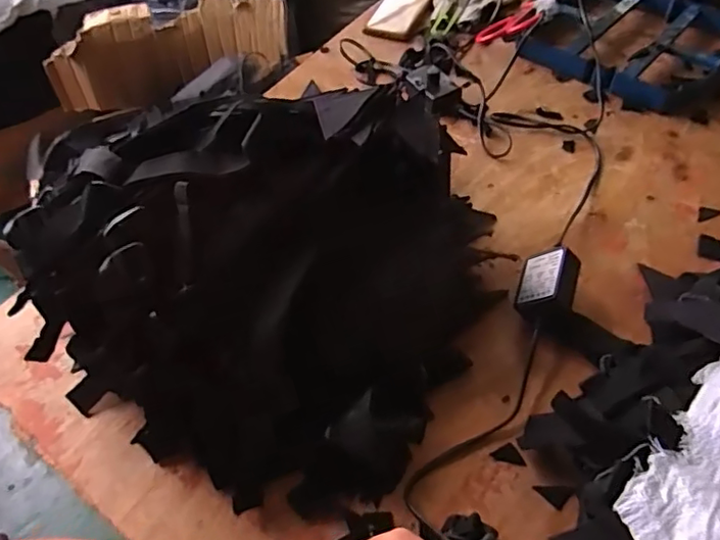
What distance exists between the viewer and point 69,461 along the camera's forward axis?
50.1 centimetres

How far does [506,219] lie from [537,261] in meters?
0.091

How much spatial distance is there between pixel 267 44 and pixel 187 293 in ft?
3.026

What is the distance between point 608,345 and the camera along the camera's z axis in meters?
0.544

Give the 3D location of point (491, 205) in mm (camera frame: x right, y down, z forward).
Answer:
(149, -73, 678)

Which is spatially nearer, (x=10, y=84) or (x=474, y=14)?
(x=474, y=14)

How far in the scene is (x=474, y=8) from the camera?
0.896m

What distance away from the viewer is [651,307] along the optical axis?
572mm

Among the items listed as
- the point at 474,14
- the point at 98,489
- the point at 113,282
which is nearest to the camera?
the point at 113,282

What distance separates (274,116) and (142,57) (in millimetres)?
910

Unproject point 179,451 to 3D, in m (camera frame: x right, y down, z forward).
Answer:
(-0.149, 0.149, 0.483)

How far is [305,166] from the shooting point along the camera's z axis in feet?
1.619

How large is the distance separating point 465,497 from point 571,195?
367 mm

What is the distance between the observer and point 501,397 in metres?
0.538

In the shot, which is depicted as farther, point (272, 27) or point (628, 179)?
point (272, 27)

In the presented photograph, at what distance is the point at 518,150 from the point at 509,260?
18.0cm

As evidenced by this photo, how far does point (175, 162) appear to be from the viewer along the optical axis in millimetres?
478

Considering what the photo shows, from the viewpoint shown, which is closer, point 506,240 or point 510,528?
point 510,528

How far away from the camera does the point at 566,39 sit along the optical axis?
0.868 meters

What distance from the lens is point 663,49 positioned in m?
0.806

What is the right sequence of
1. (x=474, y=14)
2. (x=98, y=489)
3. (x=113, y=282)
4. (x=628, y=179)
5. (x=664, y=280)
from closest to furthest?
1. (x=113, y=282)
2. (x=98, y=489)
3. (x=664, y=280)
4. (x=628, y=179)
5. (x=474, y=14)

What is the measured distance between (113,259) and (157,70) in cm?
96.6

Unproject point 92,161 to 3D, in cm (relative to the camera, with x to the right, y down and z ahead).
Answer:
(-22.4, -9.1, 48.6)
